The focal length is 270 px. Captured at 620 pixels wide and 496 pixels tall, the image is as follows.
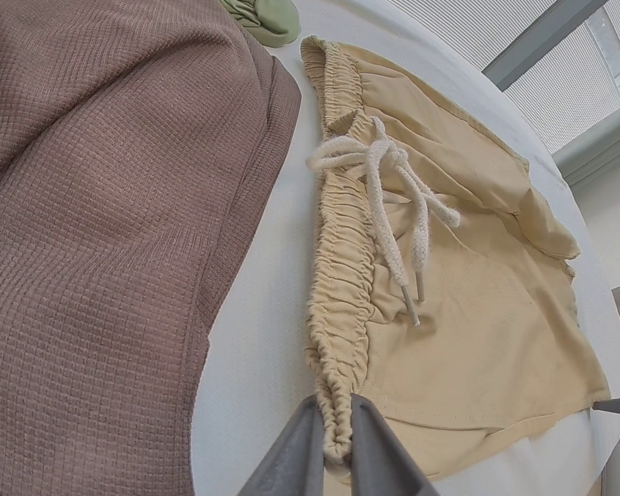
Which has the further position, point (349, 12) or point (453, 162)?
point (349, 12)

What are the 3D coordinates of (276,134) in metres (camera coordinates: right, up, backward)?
(-0.021, 0.070, -0.161)

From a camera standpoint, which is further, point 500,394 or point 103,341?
point 500,394

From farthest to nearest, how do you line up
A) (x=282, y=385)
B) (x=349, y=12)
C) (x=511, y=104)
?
1. (x=511, y=104)
2. (x=349, y=12)
3. (x=282, y=385)

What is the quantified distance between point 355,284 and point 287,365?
0.046 meters

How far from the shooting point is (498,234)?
0.225 meters

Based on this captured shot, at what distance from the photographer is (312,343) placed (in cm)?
9.5

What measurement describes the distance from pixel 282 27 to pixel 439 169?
196 mm

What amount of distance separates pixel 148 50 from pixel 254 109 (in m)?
0.066

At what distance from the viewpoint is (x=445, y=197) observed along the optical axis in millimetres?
179

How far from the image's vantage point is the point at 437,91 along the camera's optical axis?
11.02 inches

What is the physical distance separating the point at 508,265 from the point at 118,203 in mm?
297

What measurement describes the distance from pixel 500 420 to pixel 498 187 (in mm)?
181

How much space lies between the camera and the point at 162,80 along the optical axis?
108 millimetres

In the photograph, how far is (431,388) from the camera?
0.436ft

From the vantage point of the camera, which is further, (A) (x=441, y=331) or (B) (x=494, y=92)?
(B) (x=494, y=92)

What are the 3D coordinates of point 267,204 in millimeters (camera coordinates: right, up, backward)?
(-23, 24, -146)

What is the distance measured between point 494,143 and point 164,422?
0.479m

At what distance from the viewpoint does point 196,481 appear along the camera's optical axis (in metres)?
0.073

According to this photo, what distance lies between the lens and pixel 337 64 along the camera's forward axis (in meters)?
0.184

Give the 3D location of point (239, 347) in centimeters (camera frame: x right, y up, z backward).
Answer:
(-3.0, -4.1, -10.6)

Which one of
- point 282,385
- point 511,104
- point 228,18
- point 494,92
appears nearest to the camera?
point 282,385

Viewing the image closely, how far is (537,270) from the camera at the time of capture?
0.785 ft
